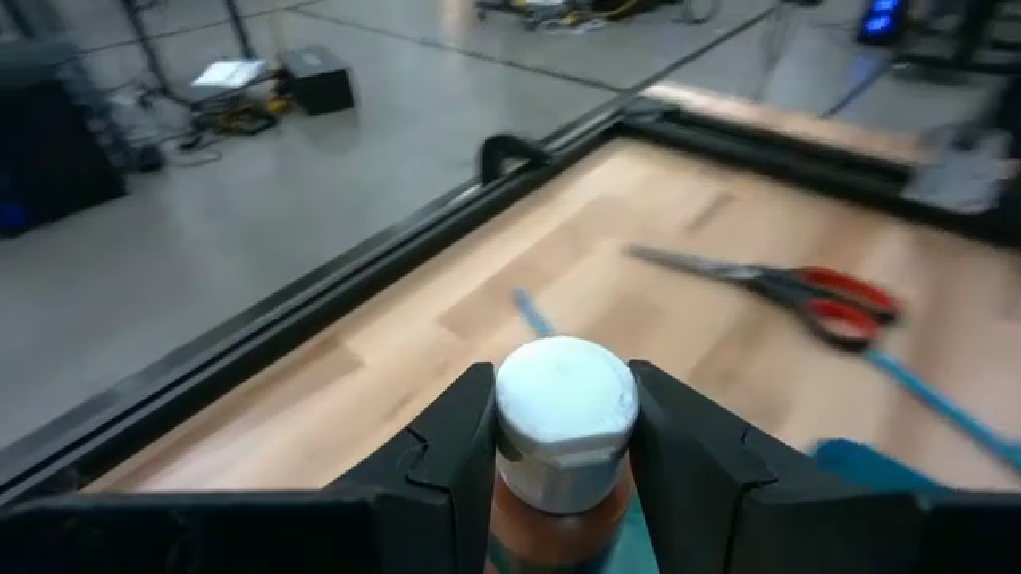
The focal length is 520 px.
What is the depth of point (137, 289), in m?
1.744
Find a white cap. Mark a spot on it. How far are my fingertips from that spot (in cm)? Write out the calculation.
Where the fingertips would meet: pixel (562, 382), depth ~ 11.0 cm
White cap: pixel (565, 381), depth ~ 9.6 cm
Forward = object depth - fingertip depth = 9.6 - 11.0 = -1.4 cm
Right of the fingertips ~ -0.1 cm
Down from the fingertips ~ -0.2 cm
Total distance = sqrt(forward**2 + right**2 + down**2) = sqrt((-1.4)**2 + (-0.1)**2 + (-0.2)**2) = 1.4 cm
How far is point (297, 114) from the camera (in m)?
2.856
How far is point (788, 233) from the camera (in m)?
0.431
